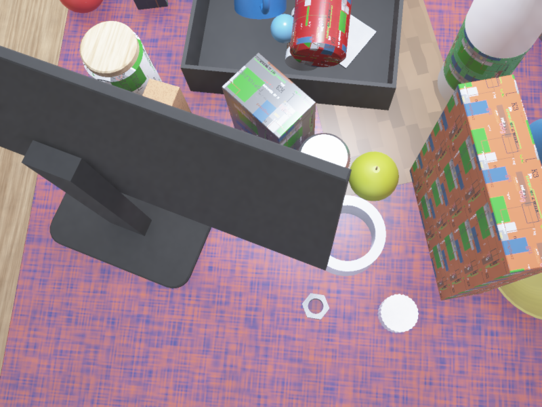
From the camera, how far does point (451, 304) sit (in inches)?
30.93

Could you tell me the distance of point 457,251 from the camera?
2.194 ft

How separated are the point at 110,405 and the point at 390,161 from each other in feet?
1.636

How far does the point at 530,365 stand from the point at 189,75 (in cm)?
60.9

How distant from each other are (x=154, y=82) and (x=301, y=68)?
223 millimetres

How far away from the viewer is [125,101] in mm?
341

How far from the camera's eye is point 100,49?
745mm

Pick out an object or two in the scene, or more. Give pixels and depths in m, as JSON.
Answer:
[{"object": "cap", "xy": [398, 313], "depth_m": 0.756}, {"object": "box", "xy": [481, 190], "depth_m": 0.556}, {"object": "ball", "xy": [282, 28], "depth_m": 0.811}, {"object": "monitor", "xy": [162, 171], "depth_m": 0.485}]

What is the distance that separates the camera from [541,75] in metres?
0.861

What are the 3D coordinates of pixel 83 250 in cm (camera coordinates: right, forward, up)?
(-26.6, 82.4, -6.7)

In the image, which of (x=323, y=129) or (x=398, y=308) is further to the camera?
(x=323, y=129)

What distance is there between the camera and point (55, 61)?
1.784 m

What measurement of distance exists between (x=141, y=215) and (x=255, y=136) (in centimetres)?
48.3

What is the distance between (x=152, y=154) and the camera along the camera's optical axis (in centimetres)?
44.2

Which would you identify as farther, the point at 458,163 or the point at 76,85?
the point at 458,163

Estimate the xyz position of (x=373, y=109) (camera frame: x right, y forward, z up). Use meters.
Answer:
(0.152, 0.862, 0.139)

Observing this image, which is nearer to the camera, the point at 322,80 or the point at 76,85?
the point at 76,85

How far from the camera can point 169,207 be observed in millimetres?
666
